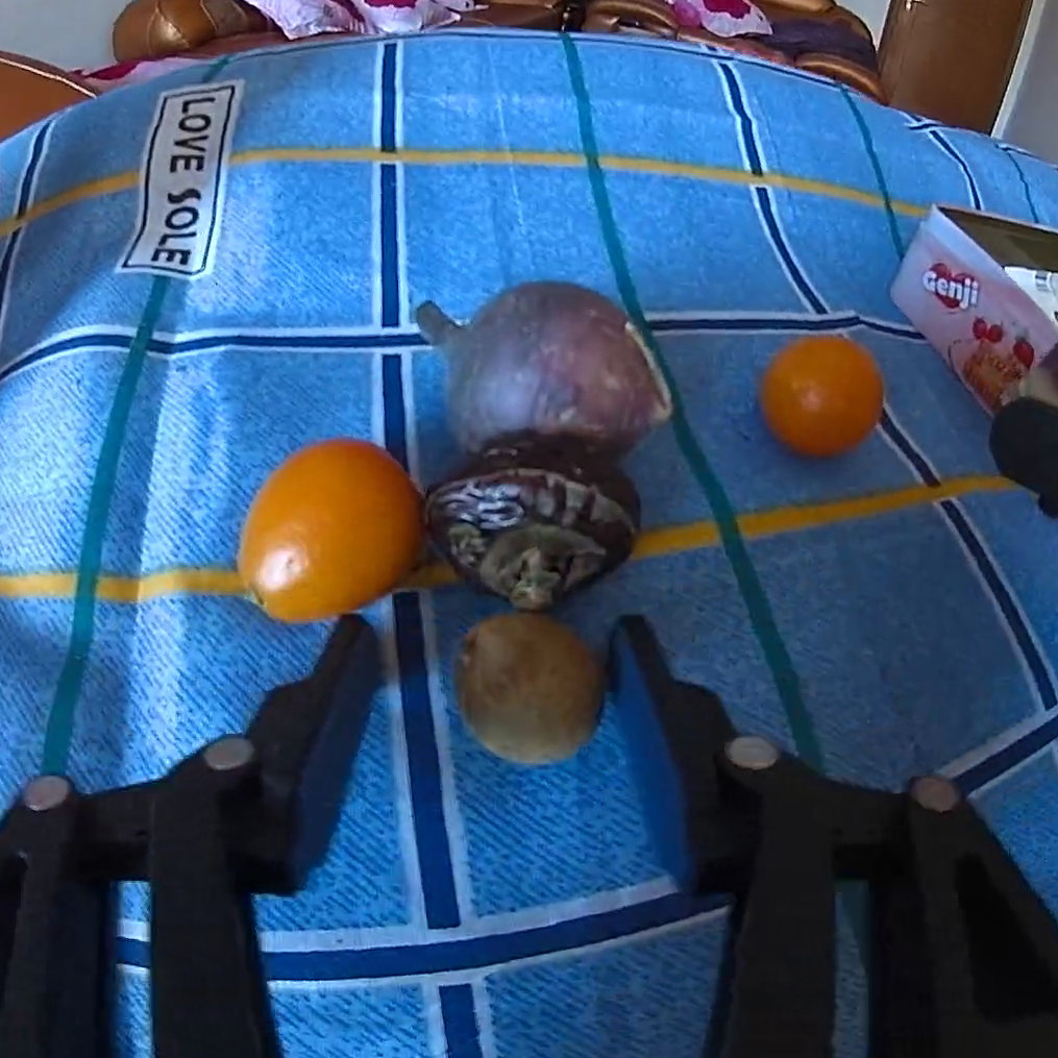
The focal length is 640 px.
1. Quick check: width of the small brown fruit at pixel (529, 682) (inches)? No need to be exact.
1 inch
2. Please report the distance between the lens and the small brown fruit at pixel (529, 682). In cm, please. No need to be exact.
10 centimetres
